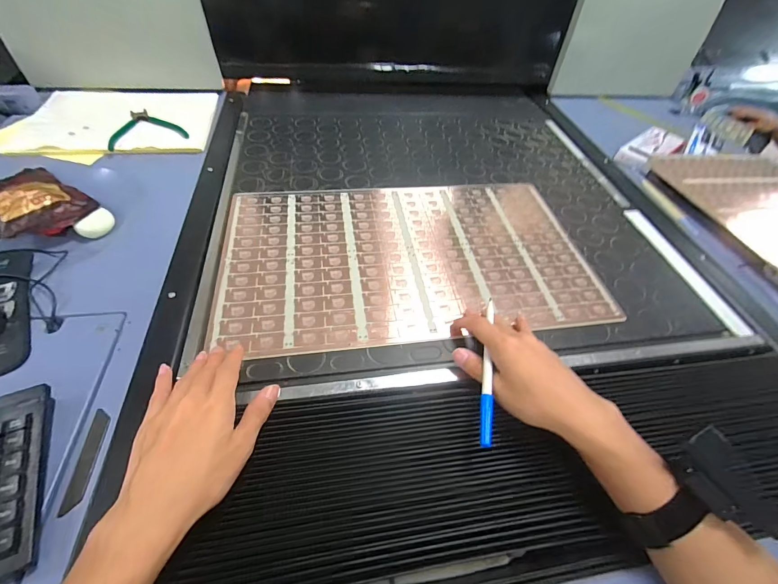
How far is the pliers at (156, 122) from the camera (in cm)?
64.5
